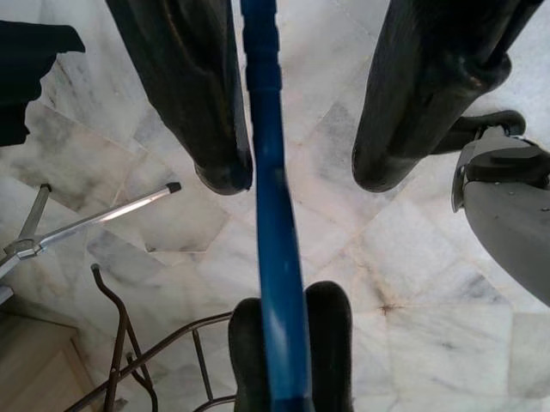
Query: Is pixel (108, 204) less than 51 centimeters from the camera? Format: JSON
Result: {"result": false}
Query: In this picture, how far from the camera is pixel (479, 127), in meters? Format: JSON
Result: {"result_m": 0.614}
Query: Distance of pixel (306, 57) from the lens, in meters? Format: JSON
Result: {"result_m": 0.673}
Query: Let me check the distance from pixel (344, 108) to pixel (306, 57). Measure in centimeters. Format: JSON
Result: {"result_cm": 12.5}
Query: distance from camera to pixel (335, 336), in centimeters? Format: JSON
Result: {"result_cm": 10.0}
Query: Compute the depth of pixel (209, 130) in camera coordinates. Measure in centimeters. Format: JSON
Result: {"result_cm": 7.8}
